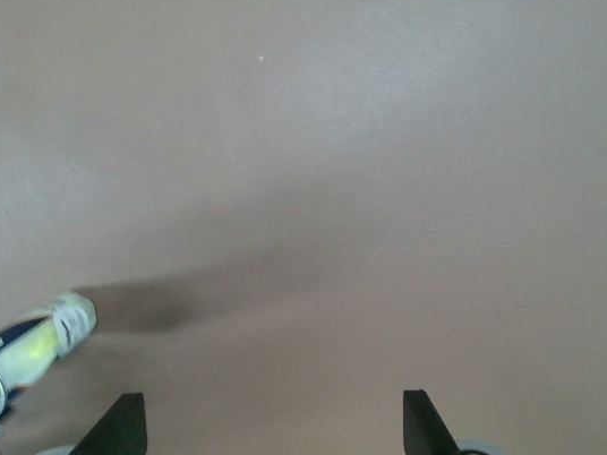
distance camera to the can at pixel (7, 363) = 460 mm
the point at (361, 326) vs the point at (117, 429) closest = The point at (117, 429)
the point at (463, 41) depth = 546 mm
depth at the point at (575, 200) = 581 mm
